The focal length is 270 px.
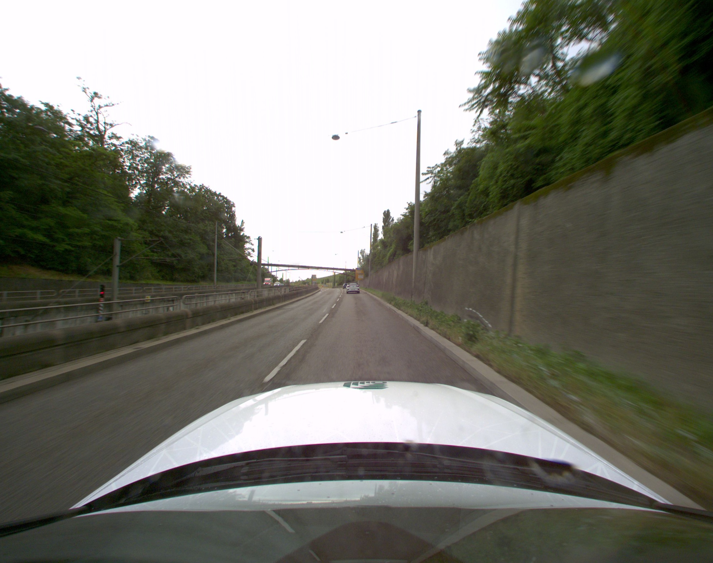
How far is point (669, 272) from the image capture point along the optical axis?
2.94 metres

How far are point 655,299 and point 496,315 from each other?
3452 mm

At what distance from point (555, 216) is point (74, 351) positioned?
9047 millimetres

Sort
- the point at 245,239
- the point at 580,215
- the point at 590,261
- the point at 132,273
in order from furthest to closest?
the point at 245,239 > the point at 132,273 > the point at 580,215 > the point at 590,261

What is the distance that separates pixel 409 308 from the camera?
1255cm

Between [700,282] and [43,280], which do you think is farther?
[43,280]

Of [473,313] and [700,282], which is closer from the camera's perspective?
[700,282]

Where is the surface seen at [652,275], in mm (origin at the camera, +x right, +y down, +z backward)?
(3377, -55, -3092)

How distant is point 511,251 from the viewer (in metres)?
6.10

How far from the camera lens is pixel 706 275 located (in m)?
2.64

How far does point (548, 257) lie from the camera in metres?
4.83

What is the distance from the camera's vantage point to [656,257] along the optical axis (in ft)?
10.1

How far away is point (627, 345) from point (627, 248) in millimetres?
1215

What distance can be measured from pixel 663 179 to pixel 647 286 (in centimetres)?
124

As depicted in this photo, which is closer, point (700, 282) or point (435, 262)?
point (700, 282)

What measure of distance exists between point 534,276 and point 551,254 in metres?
0.56

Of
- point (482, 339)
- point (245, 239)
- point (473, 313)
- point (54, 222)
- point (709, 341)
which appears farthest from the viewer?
point (245, 239)

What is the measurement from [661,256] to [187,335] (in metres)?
9.49

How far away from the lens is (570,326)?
4219 millimetres

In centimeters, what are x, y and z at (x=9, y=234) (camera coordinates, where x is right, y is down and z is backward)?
(-2422, -307, -1834)

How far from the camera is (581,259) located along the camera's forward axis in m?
4.15

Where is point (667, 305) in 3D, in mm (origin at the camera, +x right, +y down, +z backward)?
(3358, 280, -2929)

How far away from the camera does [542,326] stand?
484cm
